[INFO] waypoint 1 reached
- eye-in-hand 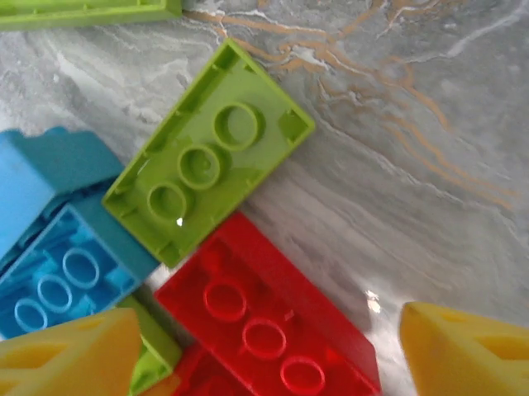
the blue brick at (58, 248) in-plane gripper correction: left: 3 inches, up: 0 inches
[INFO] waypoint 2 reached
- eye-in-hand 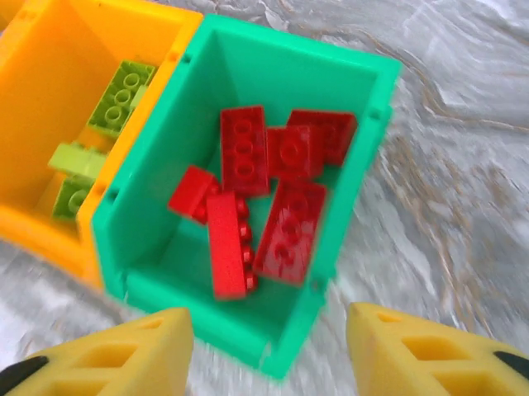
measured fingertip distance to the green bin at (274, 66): 6 inches
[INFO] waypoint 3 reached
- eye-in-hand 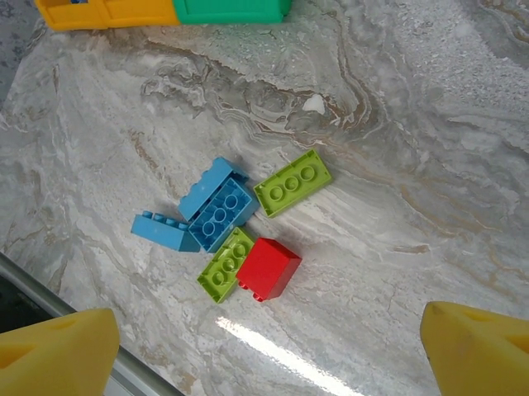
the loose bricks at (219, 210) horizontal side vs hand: left
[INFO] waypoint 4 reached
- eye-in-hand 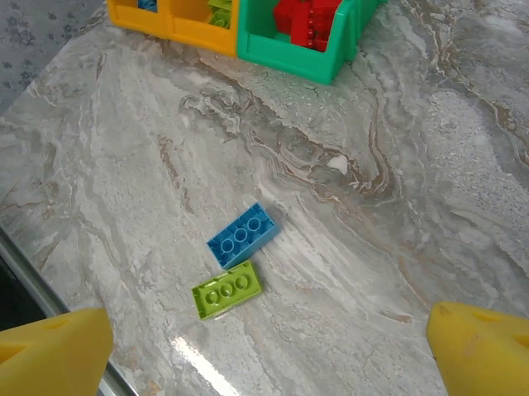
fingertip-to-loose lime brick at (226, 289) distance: 9 inches
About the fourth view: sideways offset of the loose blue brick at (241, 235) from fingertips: left: 1 inch
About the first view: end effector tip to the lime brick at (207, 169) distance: 2 inches
